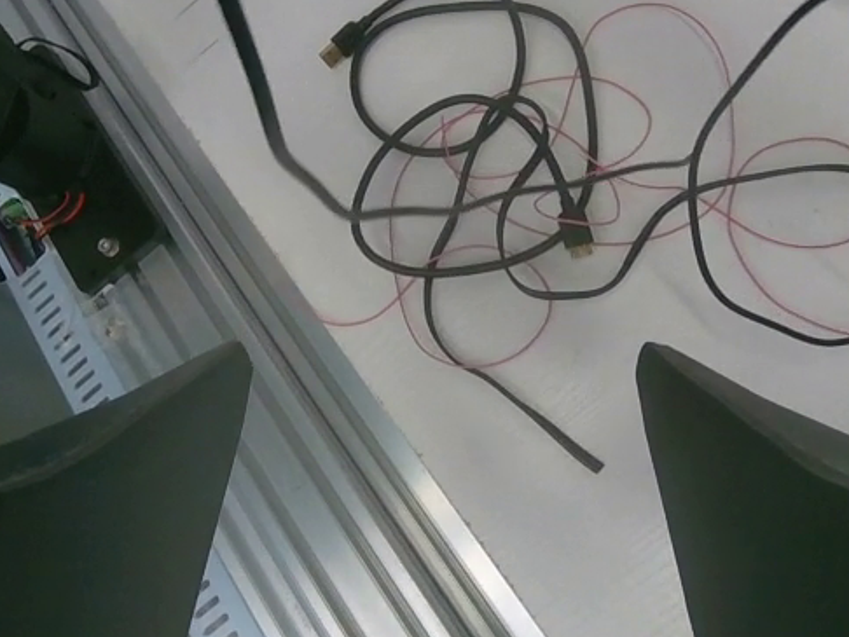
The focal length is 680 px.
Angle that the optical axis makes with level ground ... 71 degrees
